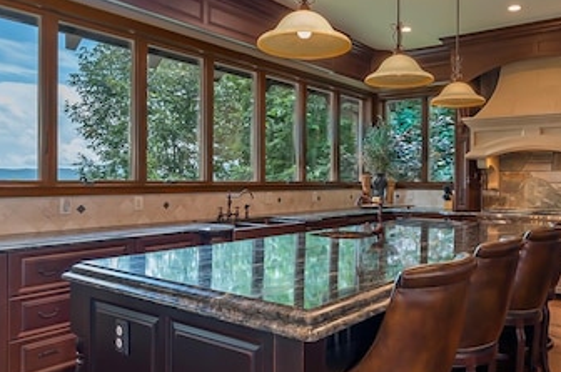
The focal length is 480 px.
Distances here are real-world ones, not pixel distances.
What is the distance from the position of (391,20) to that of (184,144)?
2566 mm

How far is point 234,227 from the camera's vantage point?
4.26 metres

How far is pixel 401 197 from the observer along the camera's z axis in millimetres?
6896

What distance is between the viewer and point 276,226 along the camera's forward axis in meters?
4.57

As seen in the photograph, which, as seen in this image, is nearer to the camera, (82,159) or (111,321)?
(111,321)

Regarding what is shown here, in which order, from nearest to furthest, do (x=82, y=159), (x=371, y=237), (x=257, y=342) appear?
(x=257, y=342), (x=371, y=237), (x=82, y=159)

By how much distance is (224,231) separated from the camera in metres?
4.17

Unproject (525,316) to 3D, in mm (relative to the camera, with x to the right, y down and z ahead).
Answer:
(1332, 710, 2454)

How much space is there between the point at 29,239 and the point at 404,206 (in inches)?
184

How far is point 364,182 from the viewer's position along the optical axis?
21.5ft

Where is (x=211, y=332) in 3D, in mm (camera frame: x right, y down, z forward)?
(-205, 460, 1574)

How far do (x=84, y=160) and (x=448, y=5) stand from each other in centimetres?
362

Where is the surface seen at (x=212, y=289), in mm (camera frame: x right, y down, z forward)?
(-204, 332, 1609)

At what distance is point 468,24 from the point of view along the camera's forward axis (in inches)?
205

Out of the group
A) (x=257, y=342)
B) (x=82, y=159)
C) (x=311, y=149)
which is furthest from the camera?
(x=311, y=149)

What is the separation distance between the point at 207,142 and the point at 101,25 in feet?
4.47

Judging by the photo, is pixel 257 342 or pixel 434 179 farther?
pixel 434 179

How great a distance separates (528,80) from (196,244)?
4.28 metres

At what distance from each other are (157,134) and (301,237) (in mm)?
2170

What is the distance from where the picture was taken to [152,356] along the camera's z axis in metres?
1.76

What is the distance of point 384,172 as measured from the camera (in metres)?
6.60

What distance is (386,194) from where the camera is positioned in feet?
22.0

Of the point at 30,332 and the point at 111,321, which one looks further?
the point at 30,332
